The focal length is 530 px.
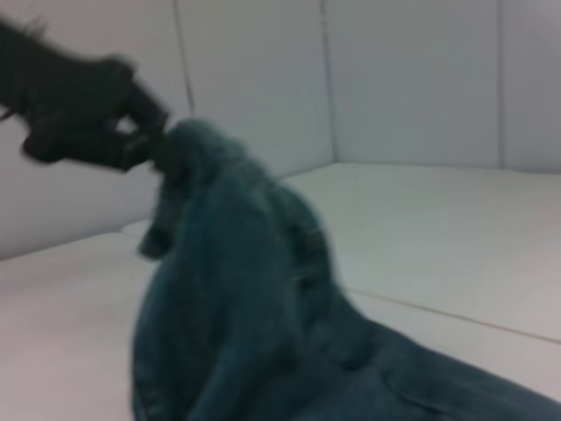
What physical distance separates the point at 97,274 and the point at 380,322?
0.365 metres

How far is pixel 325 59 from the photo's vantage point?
109.3 centimetres

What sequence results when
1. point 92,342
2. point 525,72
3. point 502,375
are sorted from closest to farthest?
1. point 502,375
2. point 92,342
3. point 525,72

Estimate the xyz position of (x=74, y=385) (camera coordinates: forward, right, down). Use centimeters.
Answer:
(38.8, -15.3, 12.6)

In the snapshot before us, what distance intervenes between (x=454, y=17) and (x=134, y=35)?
0.534m

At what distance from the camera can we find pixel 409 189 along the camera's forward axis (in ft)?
2.980

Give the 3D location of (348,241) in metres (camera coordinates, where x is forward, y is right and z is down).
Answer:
(0.663, 0.078, 0.037)

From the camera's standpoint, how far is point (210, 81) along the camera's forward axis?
908mm

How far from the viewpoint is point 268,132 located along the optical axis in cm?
101.9

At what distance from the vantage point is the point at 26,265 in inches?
27.84

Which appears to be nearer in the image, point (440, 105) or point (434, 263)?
point (434, 263)

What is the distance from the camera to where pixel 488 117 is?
0.935 meters

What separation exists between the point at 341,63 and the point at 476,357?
820 millimetres

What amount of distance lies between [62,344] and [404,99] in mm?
775

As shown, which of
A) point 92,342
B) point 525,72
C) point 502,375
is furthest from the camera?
point 525,72

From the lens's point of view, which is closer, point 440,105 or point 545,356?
point 545,356

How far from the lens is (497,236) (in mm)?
626

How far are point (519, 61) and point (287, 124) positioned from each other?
0.422m

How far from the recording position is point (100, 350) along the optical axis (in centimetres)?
44.0

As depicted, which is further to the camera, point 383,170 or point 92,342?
point 383,170

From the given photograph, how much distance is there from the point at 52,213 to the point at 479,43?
2.408 feet

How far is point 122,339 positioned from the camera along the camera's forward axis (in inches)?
17.90

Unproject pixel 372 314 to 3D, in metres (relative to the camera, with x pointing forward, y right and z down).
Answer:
(0.453, 0.073, 0.087)
